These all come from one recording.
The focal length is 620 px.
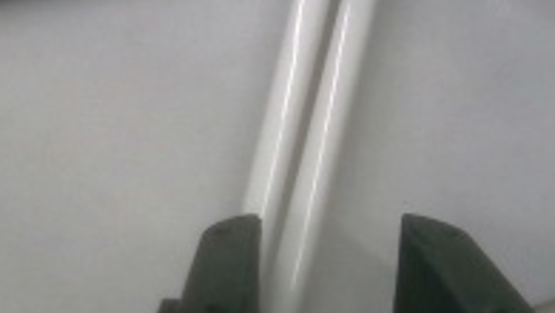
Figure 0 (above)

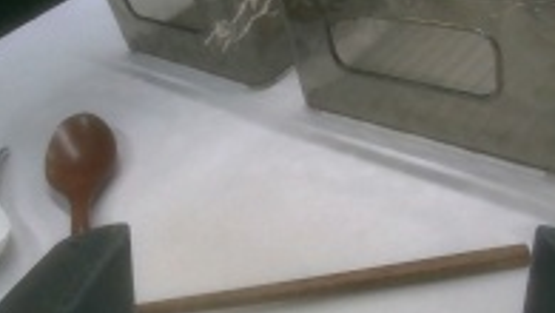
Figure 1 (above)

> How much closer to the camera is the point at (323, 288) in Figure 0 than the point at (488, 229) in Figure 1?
11.8 centimetres
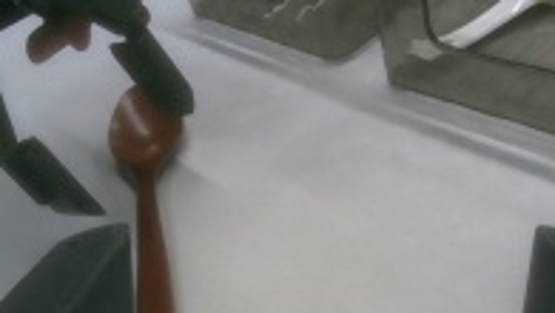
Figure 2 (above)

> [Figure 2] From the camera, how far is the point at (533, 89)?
~25.4 centimetres
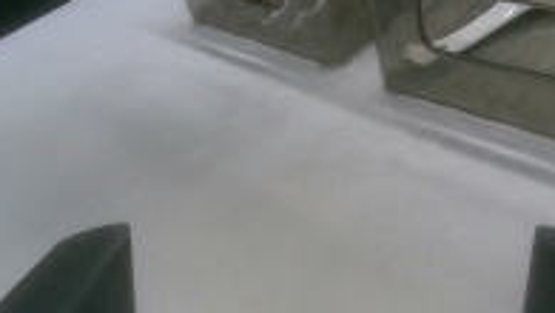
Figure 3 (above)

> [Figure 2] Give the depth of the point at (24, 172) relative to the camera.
~23.4 centimetres
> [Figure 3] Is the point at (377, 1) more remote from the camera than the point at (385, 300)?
yep
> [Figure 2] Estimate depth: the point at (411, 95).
~31.0 centimetres
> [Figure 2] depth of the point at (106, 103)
~38.0 centimetres
